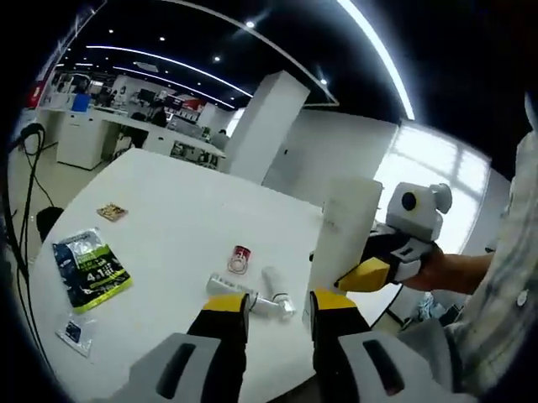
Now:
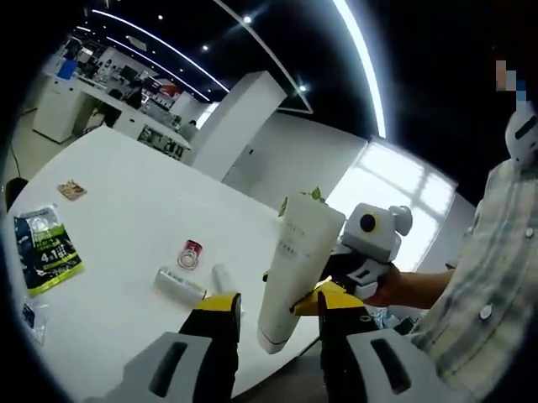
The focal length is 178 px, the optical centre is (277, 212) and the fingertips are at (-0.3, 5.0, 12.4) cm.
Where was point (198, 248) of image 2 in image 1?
[247, 253]
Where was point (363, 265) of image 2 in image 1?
[407, 244]
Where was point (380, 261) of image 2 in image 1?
[423, 240]
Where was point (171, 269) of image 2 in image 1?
[221, 275]
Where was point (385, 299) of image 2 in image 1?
[428, 281]
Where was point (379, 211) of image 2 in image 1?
[419, 189]
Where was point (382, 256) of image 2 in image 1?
[425, 235]
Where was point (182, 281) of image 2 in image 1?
[234, 286]
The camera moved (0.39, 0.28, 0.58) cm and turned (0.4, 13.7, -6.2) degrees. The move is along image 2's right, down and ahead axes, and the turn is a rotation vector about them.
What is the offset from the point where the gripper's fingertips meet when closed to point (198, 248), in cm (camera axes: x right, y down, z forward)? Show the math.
Same point in image 1: (247, 253)
Lens distortion: small
Corrected for the turn = (247, 253) rotated by (-0.4, -13.7, 6.2) degrees = (196, 251)
Shift in y = 251 − 248 = 3 px, too small to triangulate
Depth ≈ 33.1 cm
Right of the camera ≈ -15.9 cm
Down from the camera ≈ 7.5 cm
From the fingertips = (right, down, depth) − fingertips = (-15.9, 7.5, 33.1) − (-0.3, 5.0, 12.4) = (-15.6, 2.5, 20.7) cm
Is that point where the fingertips would close? no
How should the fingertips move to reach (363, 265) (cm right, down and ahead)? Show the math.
Same point in image 1: (407, 244)
Lens distortion: too large to triangulate
Depth ≈ 18.3 cm
Right of the camera ≈ 10.1 cm
Down from the camera ≈ 6.2 cm
From the fingertips = (right, down, depth) − fingertips = (10.1, 6.2, 18.3) − (-0.3, 5.0, 12.4) = (10.4, 1.2, 5.9) cm
Is that point where the fingertips would close? no
